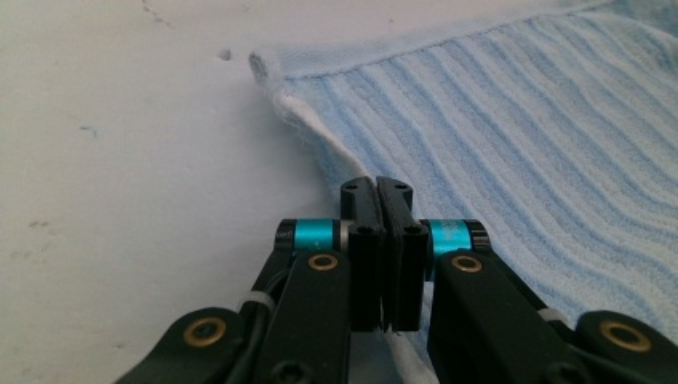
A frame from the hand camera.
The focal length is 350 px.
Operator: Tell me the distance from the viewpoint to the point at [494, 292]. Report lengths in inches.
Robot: 2.5
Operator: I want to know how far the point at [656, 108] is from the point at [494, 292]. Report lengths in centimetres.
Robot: 18.2
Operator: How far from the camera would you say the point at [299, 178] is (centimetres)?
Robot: 12.2
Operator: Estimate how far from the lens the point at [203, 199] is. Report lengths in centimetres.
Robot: 11.3
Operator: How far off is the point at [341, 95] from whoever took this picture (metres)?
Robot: 0.145
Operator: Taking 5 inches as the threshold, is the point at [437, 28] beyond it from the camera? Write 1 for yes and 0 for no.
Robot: 1
